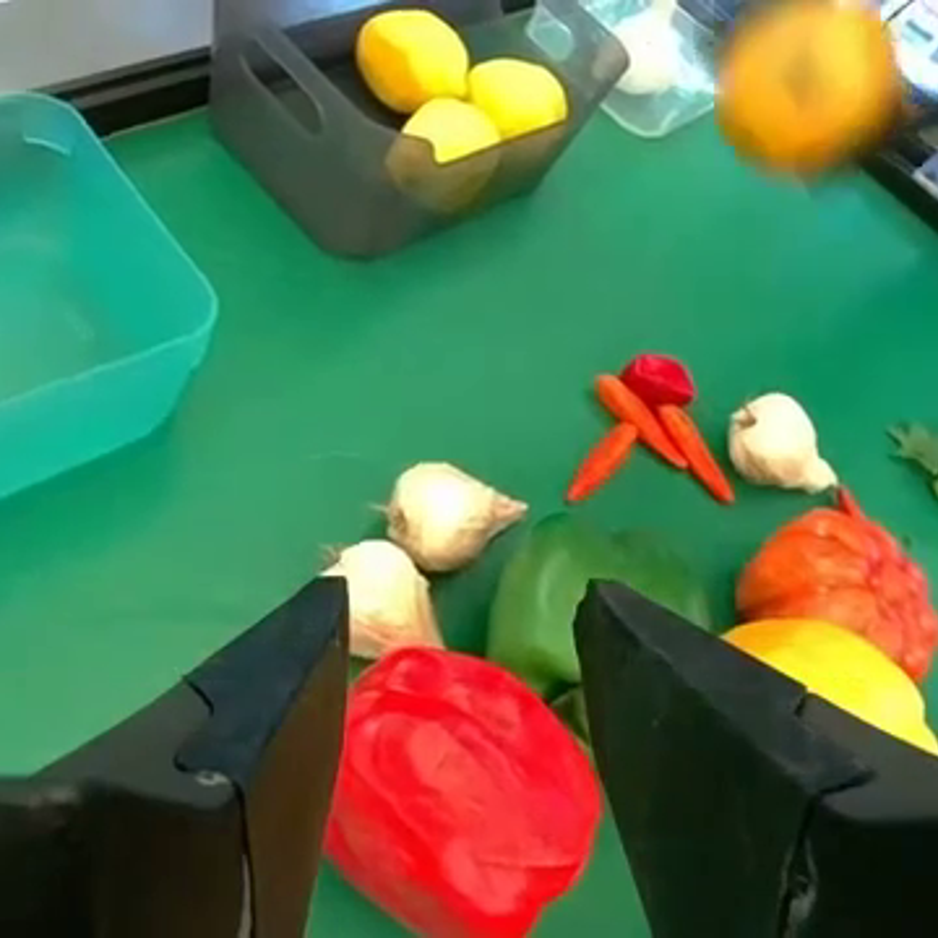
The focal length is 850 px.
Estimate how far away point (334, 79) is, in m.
0.485
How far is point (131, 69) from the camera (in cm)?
41.5
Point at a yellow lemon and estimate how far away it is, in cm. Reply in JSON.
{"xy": [519, 92], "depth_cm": 44.9}
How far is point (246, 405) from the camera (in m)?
0.353
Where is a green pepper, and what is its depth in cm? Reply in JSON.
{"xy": [571, 556], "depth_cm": 29.0}
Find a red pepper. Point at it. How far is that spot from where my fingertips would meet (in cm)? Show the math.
Where the fingertips would meet: at (445, 625), depth ~ 11.0 cm
Red pepper: at (657, 379), depth ~ 41.3 cm
Forward = object depth - fingertip depth = 41.3 - 11.0 = 30.3 cm
Right of the fingertips ~ 13.2 cm
Down from the fingertips ~ -6.7 cm
Straight-line distance = sqrt(forward**2 + right**2 + down**2) = sqrt(30.3**2 + 13.2**2 + (-6.7)**2) = 33.7 cm
